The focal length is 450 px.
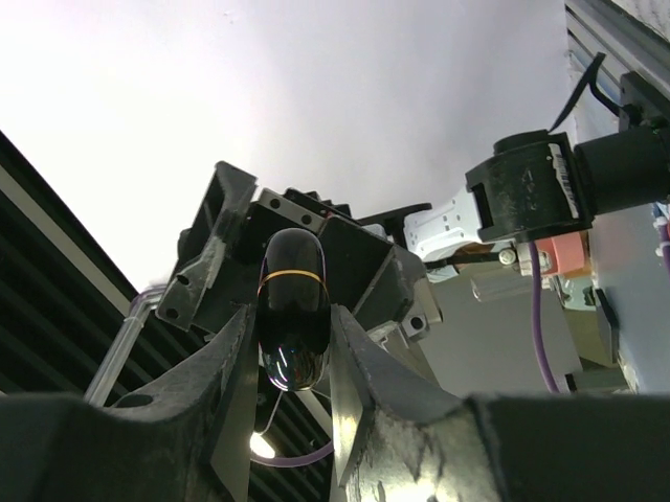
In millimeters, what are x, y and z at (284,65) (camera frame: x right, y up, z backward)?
(-75, 270, -655)

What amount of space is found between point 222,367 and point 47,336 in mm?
2249

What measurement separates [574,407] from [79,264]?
2.482m

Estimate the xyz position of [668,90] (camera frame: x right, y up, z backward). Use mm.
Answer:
(257, 124, -372)

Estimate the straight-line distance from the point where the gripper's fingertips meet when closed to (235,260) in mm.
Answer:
123

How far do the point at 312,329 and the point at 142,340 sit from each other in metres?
2.642

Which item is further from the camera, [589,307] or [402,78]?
[589,307]

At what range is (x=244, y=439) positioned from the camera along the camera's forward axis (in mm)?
94

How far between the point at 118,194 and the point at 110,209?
1.99 inches

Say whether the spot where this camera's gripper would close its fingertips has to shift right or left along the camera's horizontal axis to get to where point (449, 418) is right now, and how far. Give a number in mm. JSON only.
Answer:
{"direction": "right", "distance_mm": 24}

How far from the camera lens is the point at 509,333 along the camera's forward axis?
249.8 centimetres

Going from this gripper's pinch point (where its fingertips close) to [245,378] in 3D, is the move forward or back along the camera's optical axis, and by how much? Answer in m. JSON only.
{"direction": "back", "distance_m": 0.052}

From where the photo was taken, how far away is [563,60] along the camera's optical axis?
2.082ft

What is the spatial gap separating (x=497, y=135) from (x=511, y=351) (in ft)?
6.501

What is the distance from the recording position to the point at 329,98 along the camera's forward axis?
2.246 ft

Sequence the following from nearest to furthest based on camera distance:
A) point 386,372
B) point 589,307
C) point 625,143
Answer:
point 386,372
point 625,143
point 589,307

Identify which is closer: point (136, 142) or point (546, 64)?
point (546, 64)

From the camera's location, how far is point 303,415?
13.254ft

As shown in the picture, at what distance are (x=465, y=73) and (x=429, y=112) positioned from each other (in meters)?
0.071

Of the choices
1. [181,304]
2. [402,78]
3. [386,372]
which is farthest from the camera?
[402,78]

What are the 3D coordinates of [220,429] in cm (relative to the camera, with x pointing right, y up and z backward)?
(-1.8, -2.8, -6.8)

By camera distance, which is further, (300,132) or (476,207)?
(300,132)

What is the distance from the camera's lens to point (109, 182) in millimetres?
816

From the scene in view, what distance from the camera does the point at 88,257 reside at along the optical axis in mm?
2200

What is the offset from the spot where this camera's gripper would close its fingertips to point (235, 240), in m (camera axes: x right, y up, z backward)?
(-0.044, 0.026, -0.106)

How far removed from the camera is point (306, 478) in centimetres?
392.8

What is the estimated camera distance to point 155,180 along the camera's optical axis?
806 millimetres
